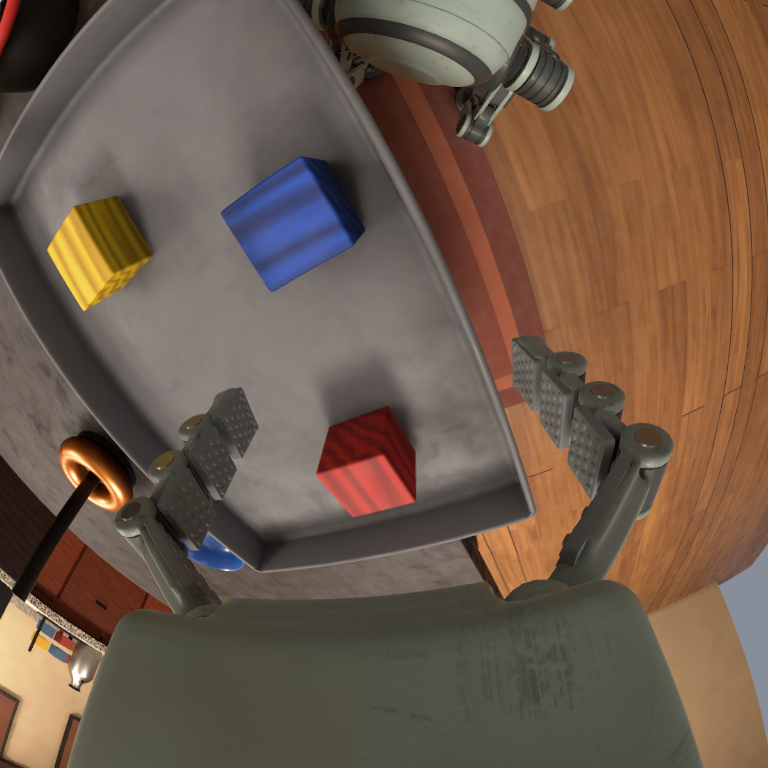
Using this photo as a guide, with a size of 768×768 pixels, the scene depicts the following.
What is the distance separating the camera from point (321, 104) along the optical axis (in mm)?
162

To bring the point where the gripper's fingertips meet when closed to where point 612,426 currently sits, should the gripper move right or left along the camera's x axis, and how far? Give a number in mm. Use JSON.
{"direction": "right", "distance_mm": 64}

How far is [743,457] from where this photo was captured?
4.231ft

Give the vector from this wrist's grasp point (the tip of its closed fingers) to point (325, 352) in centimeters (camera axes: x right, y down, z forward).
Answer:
(-3.9, -2.3, 10.4)

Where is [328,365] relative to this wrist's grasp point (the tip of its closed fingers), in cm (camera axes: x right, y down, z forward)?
(-3.7, -1.4, 10.9)

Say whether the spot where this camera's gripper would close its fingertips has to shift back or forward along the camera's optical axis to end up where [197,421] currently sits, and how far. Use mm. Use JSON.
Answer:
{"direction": "back", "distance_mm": 25}

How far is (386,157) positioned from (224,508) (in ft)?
1.232

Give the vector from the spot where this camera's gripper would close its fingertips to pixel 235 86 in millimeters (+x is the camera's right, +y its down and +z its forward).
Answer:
(-89, -184, 4)

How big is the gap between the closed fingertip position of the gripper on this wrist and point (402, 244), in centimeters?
10.6

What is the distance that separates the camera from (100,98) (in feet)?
0.470

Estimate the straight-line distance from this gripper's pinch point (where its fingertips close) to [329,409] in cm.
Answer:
13.8

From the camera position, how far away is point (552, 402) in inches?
4.25

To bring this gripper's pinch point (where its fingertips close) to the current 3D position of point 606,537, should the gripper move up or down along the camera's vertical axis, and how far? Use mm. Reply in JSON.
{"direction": "down", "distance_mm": 30}

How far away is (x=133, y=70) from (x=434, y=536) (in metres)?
0.458

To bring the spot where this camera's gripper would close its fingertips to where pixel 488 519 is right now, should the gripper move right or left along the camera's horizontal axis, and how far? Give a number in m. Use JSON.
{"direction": "right", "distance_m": 0.096}

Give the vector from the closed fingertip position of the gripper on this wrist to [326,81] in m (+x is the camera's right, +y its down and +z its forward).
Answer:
(-0.030, -0.176, 0.004)

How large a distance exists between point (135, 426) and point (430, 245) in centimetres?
31.3

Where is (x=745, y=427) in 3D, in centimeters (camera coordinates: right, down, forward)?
(188.8, 22.7, 117.6)

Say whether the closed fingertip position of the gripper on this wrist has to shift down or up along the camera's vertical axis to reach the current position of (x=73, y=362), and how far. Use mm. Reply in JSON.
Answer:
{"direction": "up", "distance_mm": 20}

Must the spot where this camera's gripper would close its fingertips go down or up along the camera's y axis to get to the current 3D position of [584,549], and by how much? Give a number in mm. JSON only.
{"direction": "down", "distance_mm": 31}
